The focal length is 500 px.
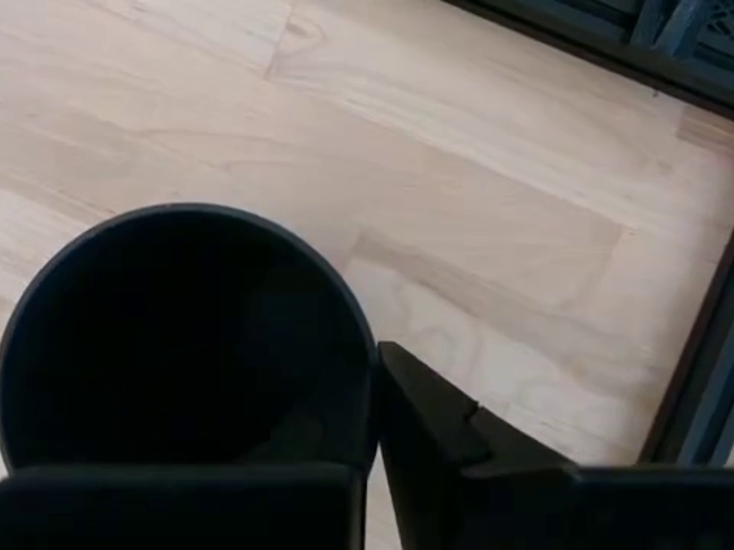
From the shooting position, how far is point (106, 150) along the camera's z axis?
0.705 ft

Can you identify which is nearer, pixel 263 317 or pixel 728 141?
pixel 263 317

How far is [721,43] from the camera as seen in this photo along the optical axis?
0.216 metres

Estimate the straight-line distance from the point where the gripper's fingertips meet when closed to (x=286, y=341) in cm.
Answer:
4.8

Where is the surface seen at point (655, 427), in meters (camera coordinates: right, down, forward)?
(0.127, 0.067, 0.229)

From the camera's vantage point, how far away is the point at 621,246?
231 mm

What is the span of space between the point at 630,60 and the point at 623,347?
0.126m

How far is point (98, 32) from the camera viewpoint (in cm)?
21.6

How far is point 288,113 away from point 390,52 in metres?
0.054

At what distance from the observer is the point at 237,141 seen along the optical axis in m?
0.220

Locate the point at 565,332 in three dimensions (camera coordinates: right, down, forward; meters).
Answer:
(0.088, 0.026, 0.229)

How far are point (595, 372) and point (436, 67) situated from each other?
154 mm

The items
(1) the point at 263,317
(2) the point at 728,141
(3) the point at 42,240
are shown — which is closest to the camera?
(1) the point at 263,317

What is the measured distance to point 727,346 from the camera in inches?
8.68

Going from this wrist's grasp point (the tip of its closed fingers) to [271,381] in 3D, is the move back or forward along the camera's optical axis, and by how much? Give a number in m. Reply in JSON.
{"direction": "forward", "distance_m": 0.042}

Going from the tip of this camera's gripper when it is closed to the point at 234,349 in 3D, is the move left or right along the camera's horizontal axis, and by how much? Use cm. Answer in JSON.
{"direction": "left", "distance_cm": 4.1}

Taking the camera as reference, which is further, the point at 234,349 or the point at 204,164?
the point at 204,164

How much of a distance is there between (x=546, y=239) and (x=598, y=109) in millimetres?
64

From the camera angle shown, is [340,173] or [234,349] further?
[340,173]

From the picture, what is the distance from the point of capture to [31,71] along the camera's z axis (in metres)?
0.213

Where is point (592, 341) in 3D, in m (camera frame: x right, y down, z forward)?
(0.100, 0.030, 0.229)

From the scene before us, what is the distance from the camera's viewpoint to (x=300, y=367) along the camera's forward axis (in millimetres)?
151

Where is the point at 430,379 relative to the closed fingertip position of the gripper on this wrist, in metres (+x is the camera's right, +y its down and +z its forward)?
(0.010, -0.001, -0.025)

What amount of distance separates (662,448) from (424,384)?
7.64 inches

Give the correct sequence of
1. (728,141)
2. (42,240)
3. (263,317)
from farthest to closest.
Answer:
(728,141) > (42,240) > (263,317)

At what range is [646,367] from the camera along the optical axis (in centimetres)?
23.1

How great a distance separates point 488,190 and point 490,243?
24mm
